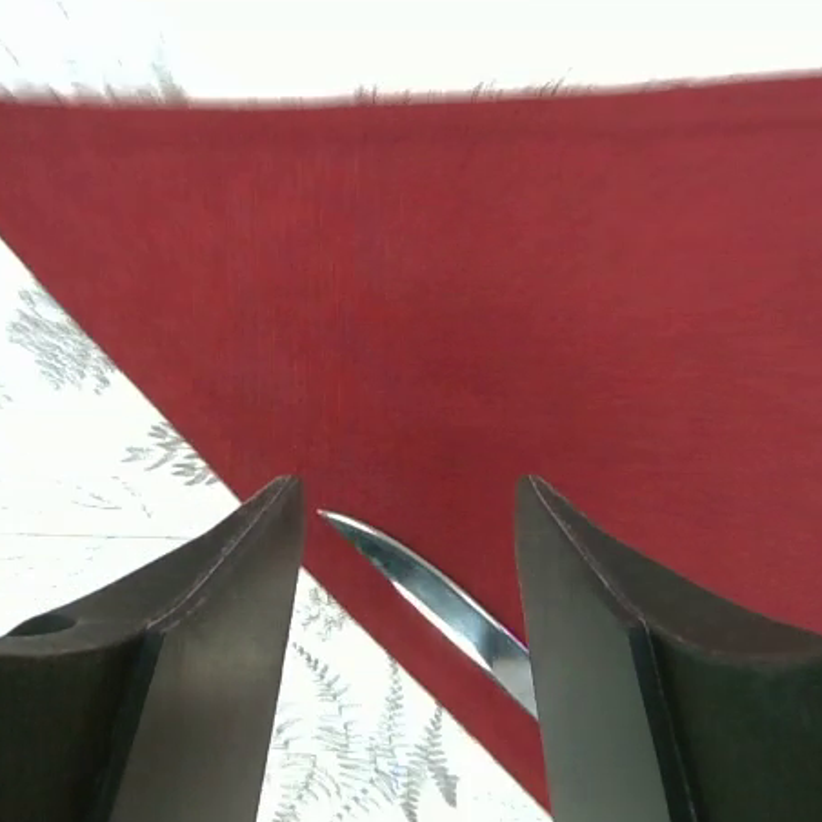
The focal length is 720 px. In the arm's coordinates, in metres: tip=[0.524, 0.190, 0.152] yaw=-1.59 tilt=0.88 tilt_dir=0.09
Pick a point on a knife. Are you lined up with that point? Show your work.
Knife: pixel (439, 599)
Where the gripper would land, going straight down: (457, 451)
Gap right in the picture ≈ -0.008 m
Gap up in the picture ≈ -0.059 m
Picture right, in the arm's axes = (cos(yaw), sin(yaw)) = (cos(-1.59), sin(-1.59)) = (-0.019, -1.000)
Picture up, in the arm's axes = (-sin(yaw), cos(yaw)) = (1.000, -0.019)
Move = gap right × picture right + gap up × picture up = -0.008 × (-0.019, -1.000) + (-0.059) × (1.000, -0.019) = (-0.059, 0.009) m
Goal = tip + move = (0.524, 0.190) + (-0.059, 0.009) = (0.465, 0.199) m
Length of the move = √((-0.059)² + 0.009²) = 0.060 m
Lined up (within 0.02 m)? 0.060 ≥ 0.02, so no
